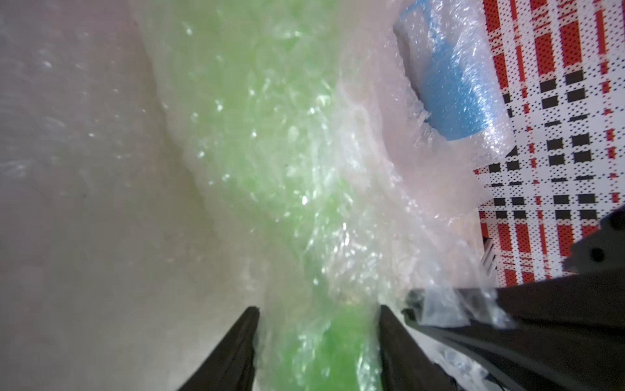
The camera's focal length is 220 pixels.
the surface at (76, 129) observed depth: 9.5 cm
